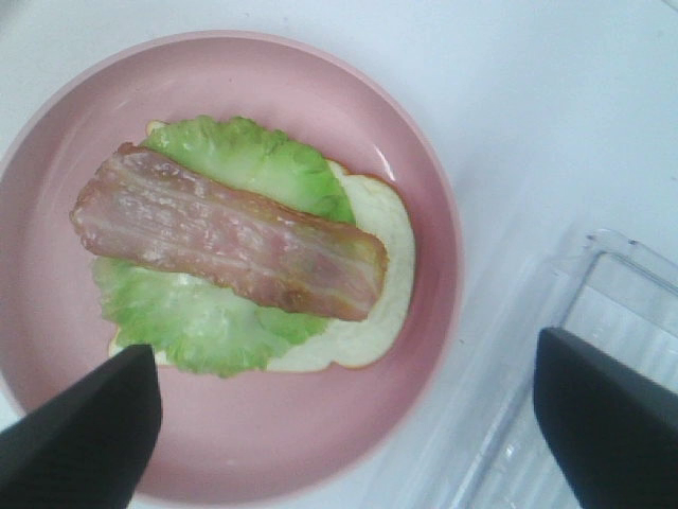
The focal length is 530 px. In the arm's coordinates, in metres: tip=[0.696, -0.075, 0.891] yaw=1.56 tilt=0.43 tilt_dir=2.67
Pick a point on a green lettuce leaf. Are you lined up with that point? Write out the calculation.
Green lettuce leaf: at (208, 329)
Going straight down, the gripper lands at: (281, 310)
Gap right in the image ≈ -0.032 m
Gap up in the image ≈ -0.008 m
Image right, in the arm's axes = (cos(yaw), sin(yaw)) = (cos(1.56), sin(1.56)) = (0.011, 1.000)
Image up, in the arm's axes = (-sin(yaw), cos(yaw)) = (-1.000, 0.011)
Move = gap right × image right + gap up × image up = -0.032 × (0.011, 1.000) + (-0.008) × (-1.000, 0.011) = (0.008, -0.032) m
Target = tip + move = (0.696, -0.075) + (0.008, -0.032) = (0.704, -0.107) m
Distance to move = √(0.008² + (-0.032)²) = 0.033 m
Lined up (within 0.02 m)? 0.033 ≥ 0.02, so no
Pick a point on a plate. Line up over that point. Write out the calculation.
Plate: at (250, 435)
Going straight down, the gripper lands at: (281, 310)
Gap right in the image ≈ -0.011 m
Gap up in the image ≈ -0.063 m
Image right, in the arm's axes = (cos(yaw), sin(yaw)) = (cos(1.56), sin(1.56)) = (0.011, 1.000)
Image up, in the arm's axes = (-sin(yaw), cos(yaw)) = (-1.000, 0.011)
Move = gap right × image right + gap up × image up = -0.011 × (0.011, 1.000) + (-0.063) × (-1.000, 0.011) = (0.063, -0.012) m
Target = tip + move = (0.696, -0.075) + (0.063, -0.012) = (0.759, -0.087) m
Distance to move = √(0.063² + (-0.012)²) = 0.064 m
Lined up before moving (within 0.02 m)? 0.064 ≥ 0.02, so no
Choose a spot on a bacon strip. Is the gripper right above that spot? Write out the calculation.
Bacon strip: at (149, 212)
Going straight down, the gripper lands at: (281, 310)
Gap right in the image ≈ -0.056 m
Gap up in the image ≈ 0.042 m
Image right, in the arm's axes = (cos(yaw), sin(yaw)) = (cos(1.56), sin(1.56)) = (0.011, 1.000)
Image up, in the arm's axes = (-sin(yaw), cos(yaw)) = (-1.000, 0.011)
Move = gap right × image right + gap up × image up = -0.056 × (0.011, 1.000) + 0.042 × (-1.000, 0.011) = (-0.043, -0.056) m
Target = tip + move = (0.696, -0.075) + (-0.043, -0.056) = (0.653, -0.131) m
Distance to move = √((-0.043)² + (-0.056)²) = 0.071 m
Lined up (within 0.02 m)? 0.071 ≥ 0.02, so no
